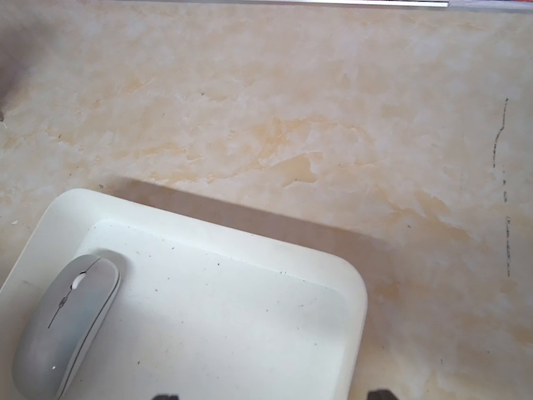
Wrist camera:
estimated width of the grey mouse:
5 centimetres
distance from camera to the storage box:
23 centimetres
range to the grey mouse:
24 centimetres
